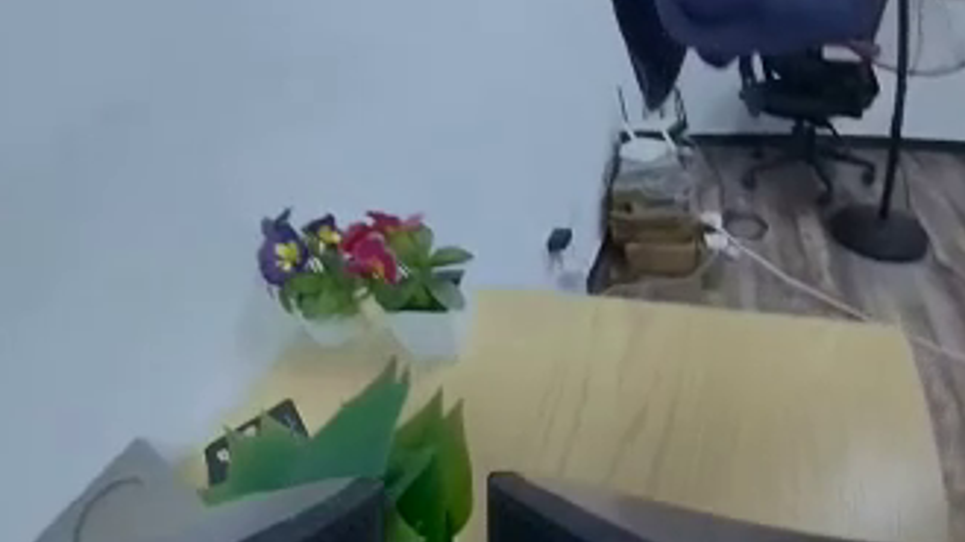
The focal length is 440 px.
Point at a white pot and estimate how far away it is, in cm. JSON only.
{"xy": [426, 338], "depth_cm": 41.6}
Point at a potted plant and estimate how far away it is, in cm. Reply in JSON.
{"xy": [415, 279], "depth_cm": 38.6}
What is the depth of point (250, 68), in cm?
44.3
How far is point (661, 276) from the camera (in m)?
1.53
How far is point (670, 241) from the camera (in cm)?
152.3
